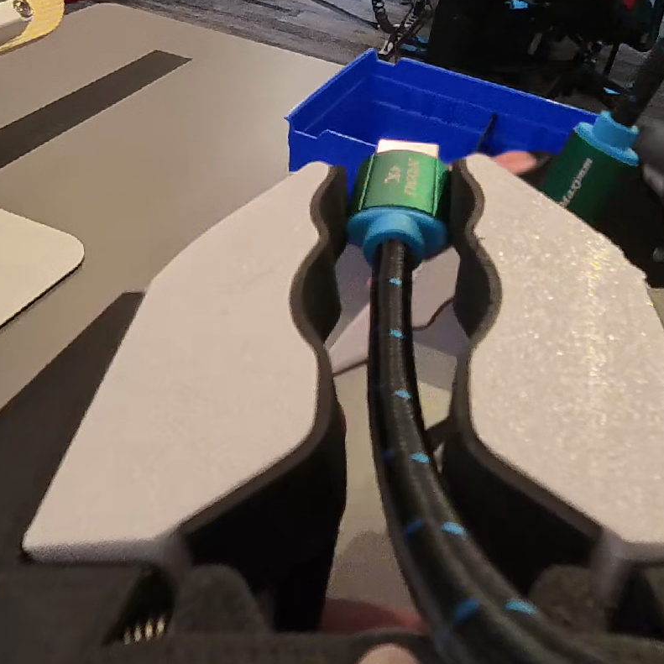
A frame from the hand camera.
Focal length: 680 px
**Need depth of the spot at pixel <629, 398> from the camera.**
Approximately 76 mm.

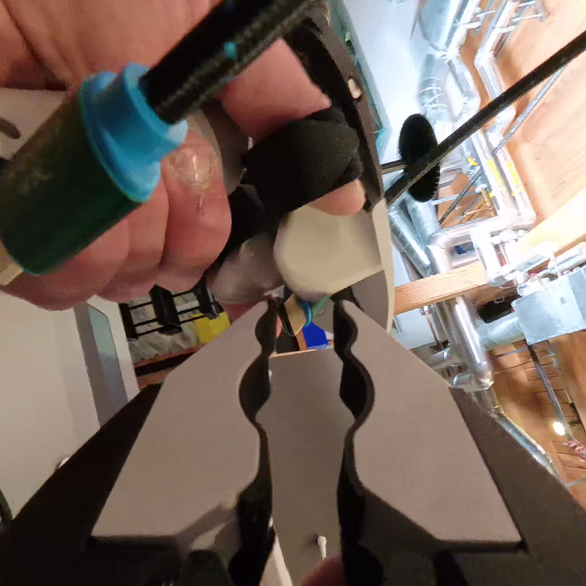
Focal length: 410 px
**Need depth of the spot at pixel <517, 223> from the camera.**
Approximately 3009 mm.

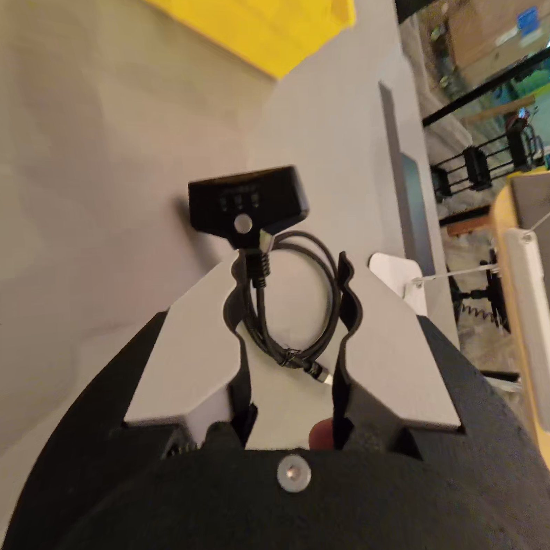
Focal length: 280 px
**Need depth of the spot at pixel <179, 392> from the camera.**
Approximately 68 mm.

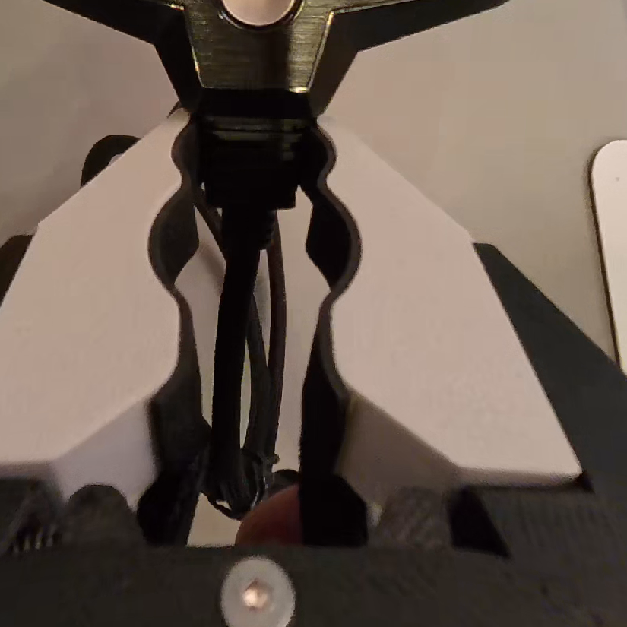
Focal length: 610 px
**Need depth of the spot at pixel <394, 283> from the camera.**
Approximately 89 mm.

